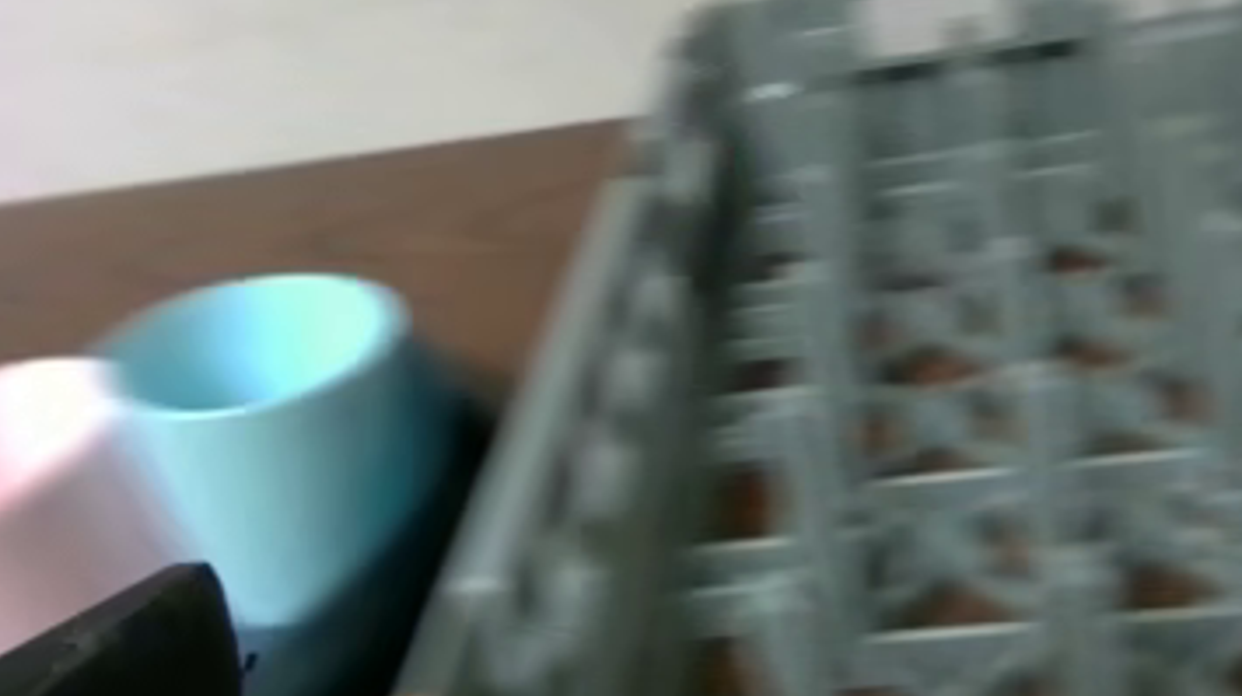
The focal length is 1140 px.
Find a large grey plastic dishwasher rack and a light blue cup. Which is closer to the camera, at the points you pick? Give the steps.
Large grey plastic dishwasher rack: at (1191, 260), depth ≈ 38.4 cm
Light blue cup: at (250, 365), depth ≈ 33.3 cm
Compare the depths: 33.3 < 38.4
Closer to the camera: light blue cup
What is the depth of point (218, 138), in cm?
67.3
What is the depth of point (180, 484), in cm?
29.5
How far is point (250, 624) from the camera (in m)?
0.322
